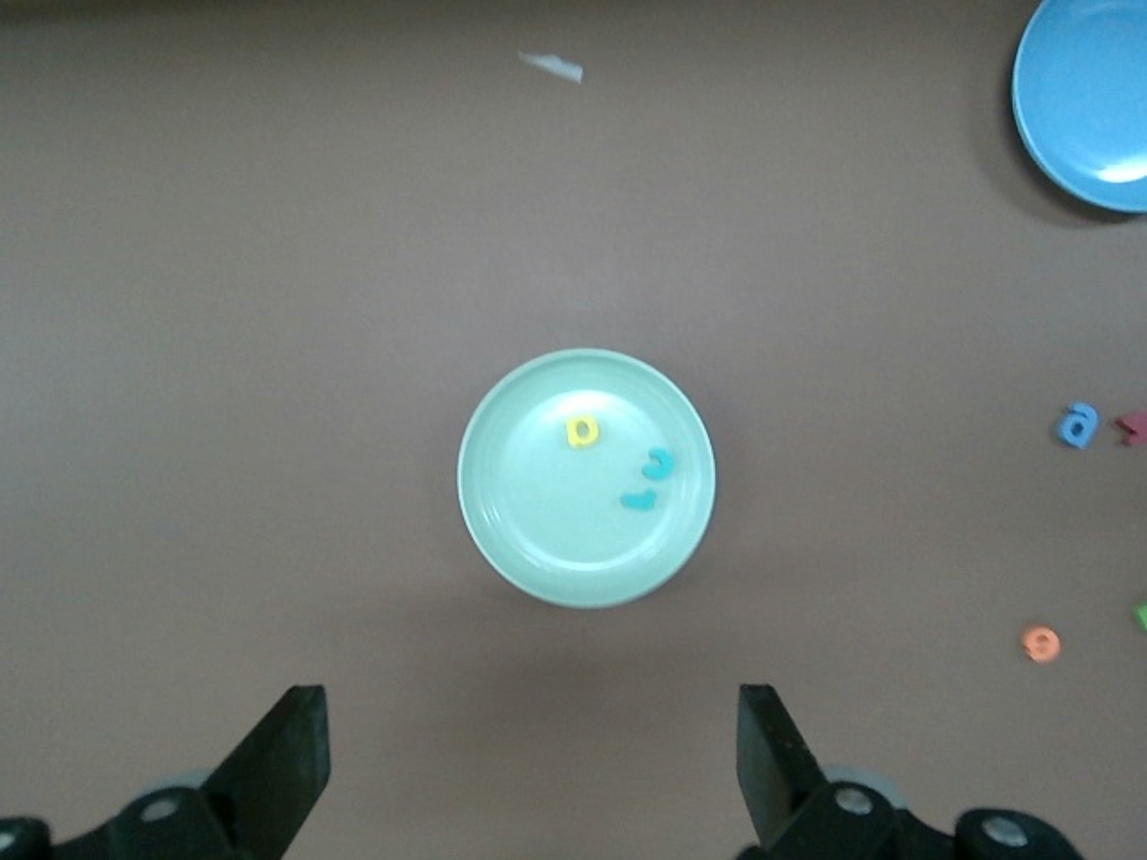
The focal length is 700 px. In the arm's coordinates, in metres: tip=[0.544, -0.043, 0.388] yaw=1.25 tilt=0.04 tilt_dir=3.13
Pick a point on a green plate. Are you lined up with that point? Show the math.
Green plate: pixel (586, 470)
Going straight down, the gripper lands at: (572, 489)
Gap right in the picture ≈ 0.012 m
Gap up in the picture ≈ 0.015 m
Picture right, in the arm's axes = (cos(yaw), sin(yaw)) = (cos(1.25), sin(1.25)) = (0.315, 0.949)
Picture up, in the arm's axes = (-sin(yaw), cos(yaw)) = (-0.949, 0.315)
Move = gap right × picture right + gap up × picture up = 0.012 × (0.315, 0.949) + 0.015 × (-0.949, 0.315) = (-0.010, 0.016) m
Target = tip + move = (0.544, -0.043) + (-0.010, 0.016) = (0.534, -0.027) m
Distance to move = √((-0.010)² + 0.016²) = 0.019 m
Lined up (within 0.02 m)? 0.019 < 0.02, so yes
